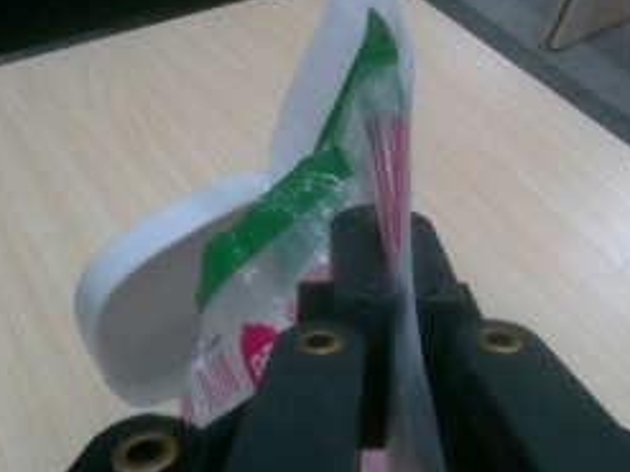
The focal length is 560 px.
Work out how far point x=437, y=67 is from the camera's viewpoint.
A: 79.9 cm B: 49.6 cm
=> B
What is the direct line distance between point x=493, y=394 and point x=621, y=218?
A: 40.3 cm B: 162.9 cm C: 81.0 cm D: 20.0 cm
=> A
What depth does the camera see point x=59, y=19 at?
A: 93.9 cm B: 67.0 cm
=> B
Say the depth of point x=493, y=394.
A: 29.7 cm B: 65.0 cm C: 13.6 cm D: 6.2 cm
=> D
Give me the range from the camera to point x=19, y=93.
A: 23.4 cm B: 41.4 cm
=> B
Q: distance between point x=59, y=19 and point x=95, y=394?
A: 55.3 cm B: 87.6 cm
=> A
Point x=95, y=394 or point x=564, y=8, farther from camera?
A: point x=564, y=8 B: point x=95, y=394
=> A
Depth of point x=621, y=218 from the viewer?
A: 4.1 cm B: 40.6 cm C: 18.9 cm D: 8.8 cm
=> B
